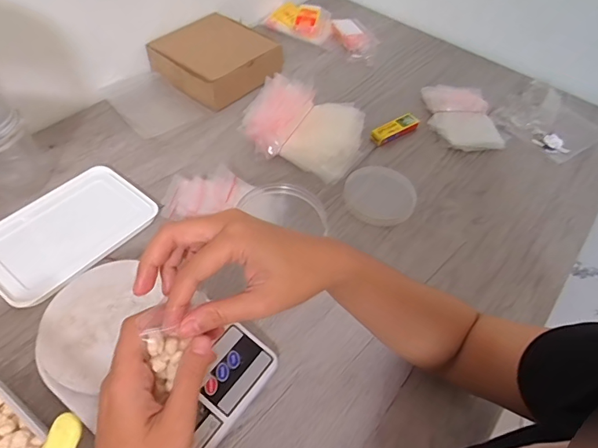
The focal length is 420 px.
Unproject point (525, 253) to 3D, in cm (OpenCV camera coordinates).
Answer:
(30.7, 4.0, 56.7)

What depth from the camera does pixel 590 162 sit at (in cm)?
69.5

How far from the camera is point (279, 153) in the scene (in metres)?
0.613

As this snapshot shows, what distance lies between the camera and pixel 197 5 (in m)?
0.816

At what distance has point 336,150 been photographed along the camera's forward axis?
59.9 centimetres

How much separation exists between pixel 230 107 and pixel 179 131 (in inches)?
3.61

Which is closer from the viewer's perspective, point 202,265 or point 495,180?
point 202,265

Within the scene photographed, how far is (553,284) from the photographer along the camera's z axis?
0.536 metres

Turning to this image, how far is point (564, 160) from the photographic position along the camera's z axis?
0.699 metres

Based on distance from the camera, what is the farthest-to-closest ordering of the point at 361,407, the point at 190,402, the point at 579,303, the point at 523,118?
1. the point at 579,303
2. the point at 523,118
3. the point at 361,407
4. the point at 190,402

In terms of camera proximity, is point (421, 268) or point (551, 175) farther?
point (551, 175)

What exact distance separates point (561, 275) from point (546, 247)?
4.7 centimetres

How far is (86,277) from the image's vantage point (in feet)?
1.443

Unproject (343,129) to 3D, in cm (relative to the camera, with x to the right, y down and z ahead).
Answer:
(6.4, -13.6, 60.4)

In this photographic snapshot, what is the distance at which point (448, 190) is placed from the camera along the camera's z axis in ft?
2.078

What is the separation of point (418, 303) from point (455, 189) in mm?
343

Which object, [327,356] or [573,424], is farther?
[327,356]

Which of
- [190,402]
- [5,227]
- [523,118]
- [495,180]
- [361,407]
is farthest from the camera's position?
[523,118]

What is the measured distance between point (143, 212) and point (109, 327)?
0.180 m

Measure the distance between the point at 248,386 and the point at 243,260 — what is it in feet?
0.660

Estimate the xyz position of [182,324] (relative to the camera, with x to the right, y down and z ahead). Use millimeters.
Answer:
(-71, 61, 255)

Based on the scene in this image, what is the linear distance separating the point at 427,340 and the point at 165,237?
0.784 ft

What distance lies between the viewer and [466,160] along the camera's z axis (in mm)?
666
